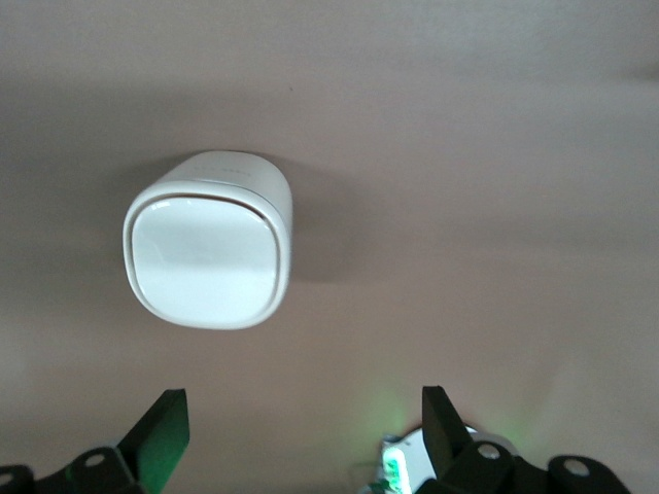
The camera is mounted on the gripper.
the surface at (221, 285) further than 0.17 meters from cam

Yes.

